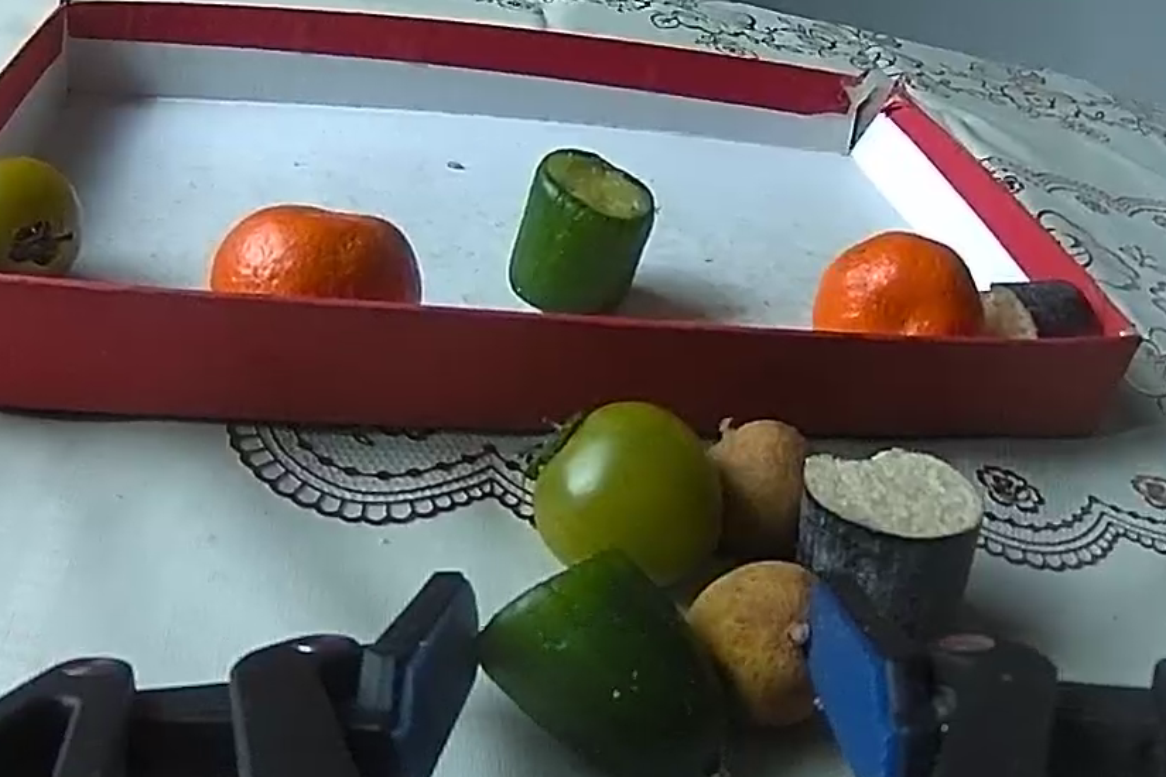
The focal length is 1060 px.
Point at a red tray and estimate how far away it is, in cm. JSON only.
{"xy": [185, 115], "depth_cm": 32.3}
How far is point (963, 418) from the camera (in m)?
0.261
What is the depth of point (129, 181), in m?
0.279
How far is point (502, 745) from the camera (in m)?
0.156
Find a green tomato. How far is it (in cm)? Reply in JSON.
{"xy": [633, 485], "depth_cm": 18.4}
